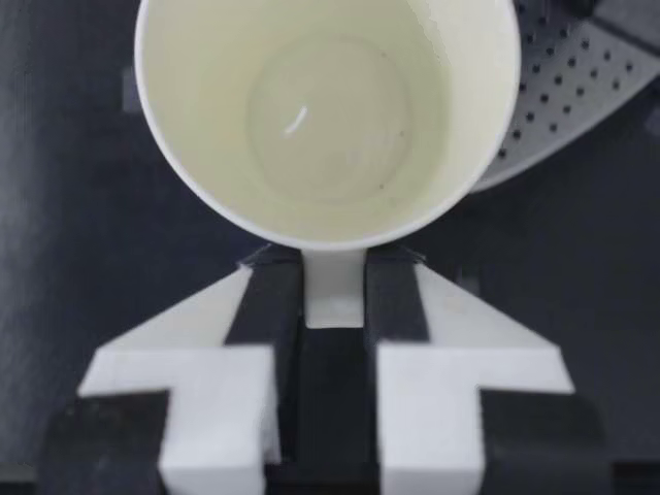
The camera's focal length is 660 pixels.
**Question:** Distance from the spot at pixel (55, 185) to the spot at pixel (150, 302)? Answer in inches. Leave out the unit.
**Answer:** 2.5

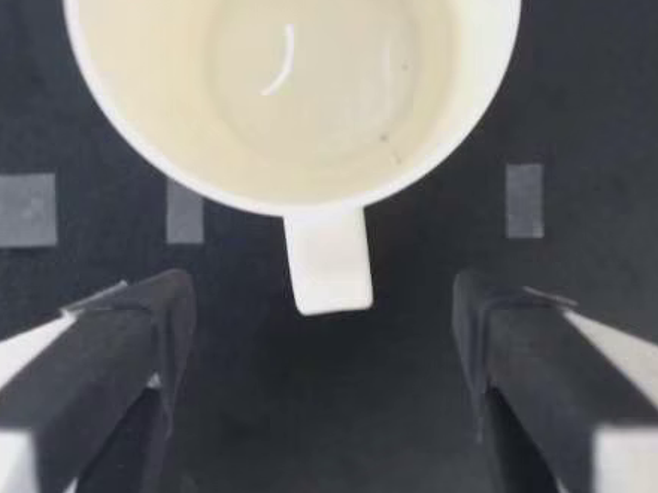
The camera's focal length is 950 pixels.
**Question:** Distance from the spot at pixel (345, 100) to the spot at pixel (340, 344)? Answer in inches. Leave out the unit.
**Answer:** 2.5

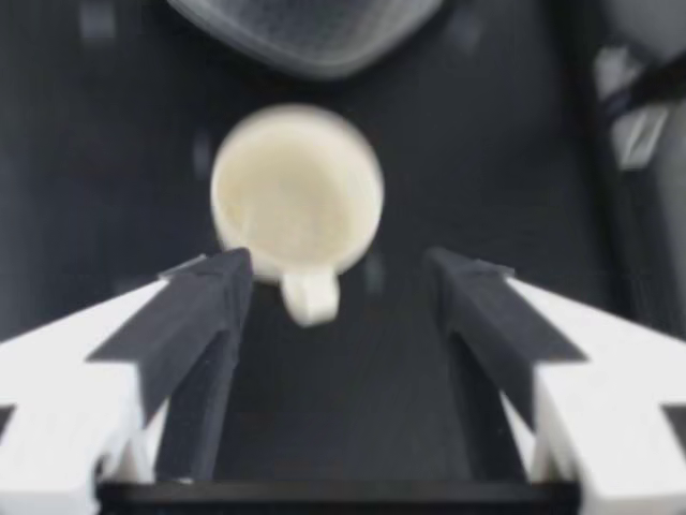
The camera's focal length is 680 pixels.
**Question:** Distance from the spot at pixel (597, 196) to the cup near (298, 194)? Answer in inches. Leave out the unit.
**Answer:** 8.0

